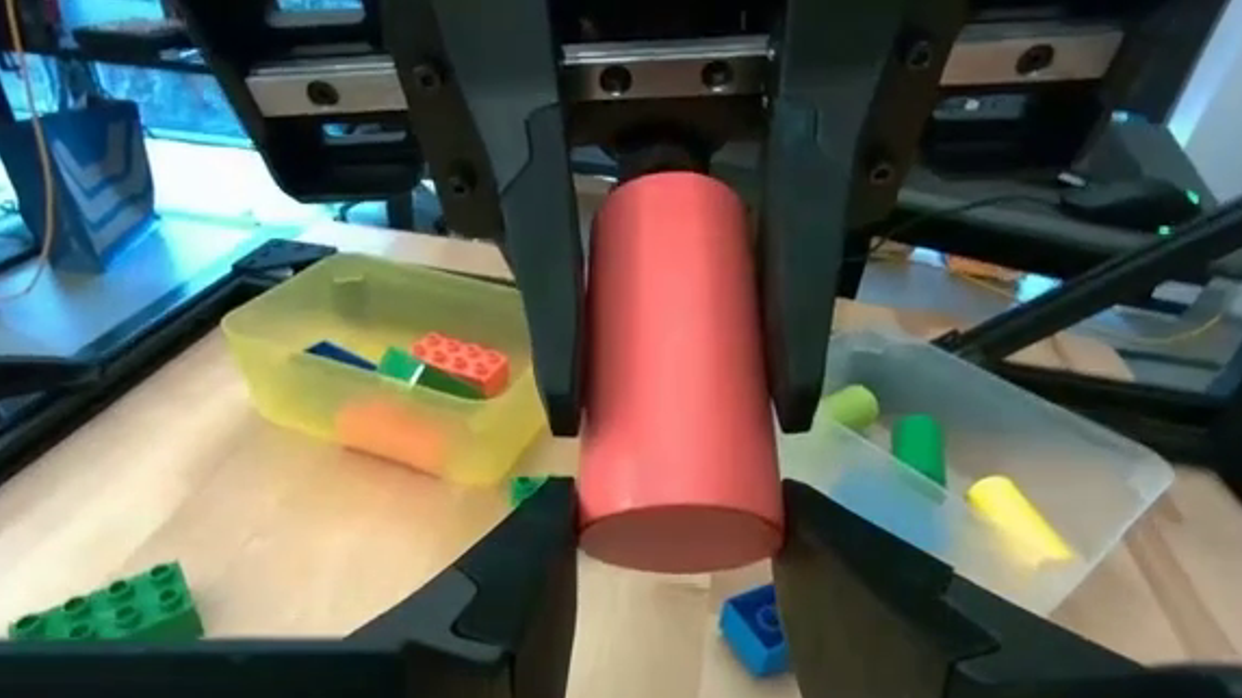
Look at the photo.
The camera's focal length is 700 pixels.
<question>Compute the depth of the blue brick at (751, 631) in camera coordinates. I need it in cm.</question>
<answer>approx. 30.8cm</answer>
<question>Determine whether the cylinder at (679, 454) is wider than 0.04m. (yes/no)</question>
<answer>no</answer>
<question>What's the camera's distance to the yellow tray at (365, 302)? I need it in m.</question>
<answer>approx. 0.514m</answer>
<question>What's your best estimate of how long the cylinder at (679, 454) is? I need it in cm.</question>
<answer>approx. 6.3cm</answer>
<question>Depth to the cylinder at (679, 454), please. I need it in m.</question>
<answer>approx. 0.090m</answer>
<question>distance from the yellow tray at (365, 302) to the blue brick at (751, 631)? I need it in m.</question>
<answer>approx. 0.357m</answer>
